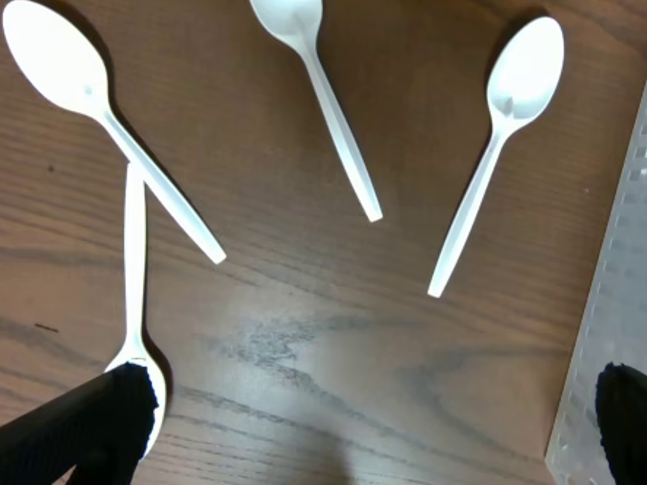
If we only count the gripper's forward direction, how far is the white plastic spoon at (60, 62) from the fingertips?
19.0 centimetres

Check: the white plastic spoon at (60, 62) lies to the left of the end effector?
Yep

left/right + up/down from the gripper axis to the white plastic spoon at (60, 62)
Left 16.5 centimetres, up 3.9 centimetres

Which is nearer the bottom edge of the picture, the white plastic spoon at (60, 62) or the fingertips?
The fingertips

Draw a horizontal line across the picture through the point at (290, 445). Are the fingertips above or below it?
Above

